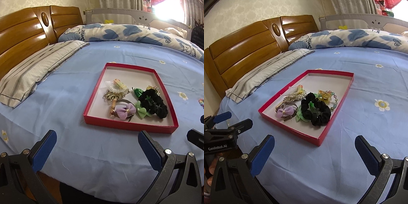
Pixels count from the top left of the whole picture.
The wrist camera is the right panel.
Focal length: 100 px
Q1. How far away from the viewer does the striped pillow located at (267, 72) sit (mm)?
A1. Its depth is about 564 mm.

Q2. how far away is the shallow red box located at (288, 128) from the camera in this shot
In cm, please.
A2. Around 19.0 cm.

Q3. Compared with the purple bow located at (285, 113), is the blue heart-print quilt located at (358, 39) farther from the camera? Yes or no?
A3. Yes

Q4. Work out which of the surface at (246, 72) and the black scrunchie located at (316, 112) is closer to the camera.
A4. The nearer one is the black scrunchie located at (316, 112).

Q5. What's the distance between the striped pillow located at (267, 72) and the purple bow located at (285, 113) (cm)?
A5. My estimate is 43.3 cm.

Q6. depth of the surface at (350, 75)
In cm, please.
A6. Estimated at 32.3 cm.

